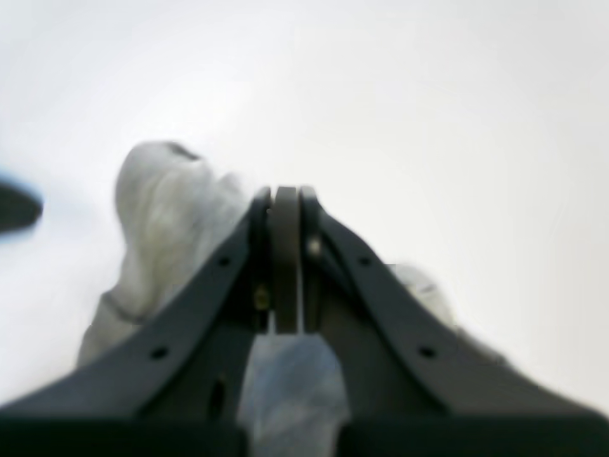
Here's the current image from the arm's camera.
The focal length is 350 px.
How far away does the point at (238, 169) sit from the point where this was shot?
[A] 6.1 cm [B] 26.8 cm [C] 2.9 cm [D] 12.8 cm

B

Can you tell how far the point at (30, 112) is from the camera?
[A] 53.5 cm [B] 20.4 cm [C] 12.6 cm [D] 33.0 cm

D

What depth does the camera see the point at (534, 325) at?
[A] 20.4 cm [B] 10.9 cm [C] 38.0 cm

A

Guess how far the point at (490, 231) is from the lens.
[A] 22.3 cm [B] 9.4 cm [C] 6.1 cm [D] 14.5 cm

A

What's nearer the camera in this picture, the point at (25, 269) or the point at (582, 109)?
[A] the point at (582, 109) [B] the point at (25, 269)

A

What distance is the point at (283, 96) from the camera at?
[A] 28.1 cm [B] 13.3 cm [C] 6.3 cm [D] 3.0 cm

A

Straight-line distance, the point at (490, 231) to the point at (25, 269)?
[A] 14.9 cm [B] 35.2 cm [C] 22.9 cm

B

